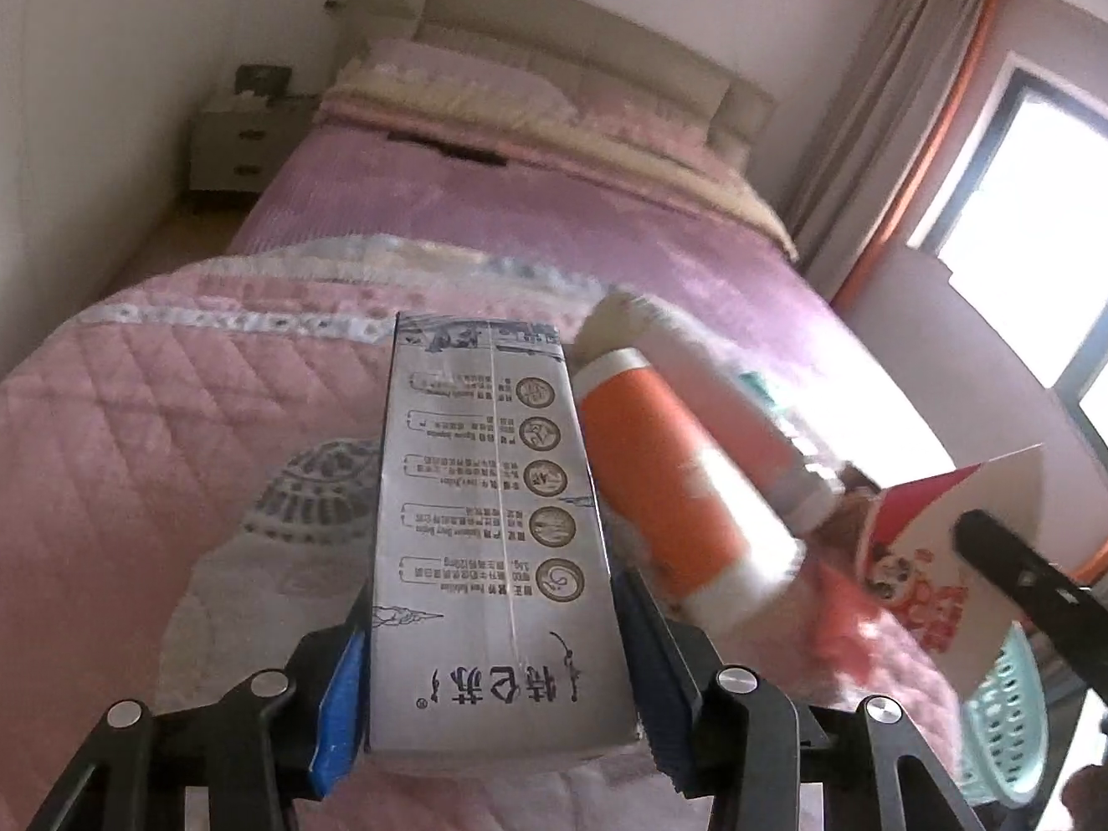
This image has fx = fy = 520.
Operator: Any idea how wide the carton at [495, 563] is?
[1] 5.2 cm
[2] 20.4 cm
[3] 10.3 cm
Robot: [1] 5.2 cm
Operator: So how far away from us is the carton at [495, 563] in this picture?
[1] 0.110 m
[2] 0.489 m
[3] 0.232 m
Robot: [1] 0.110 m
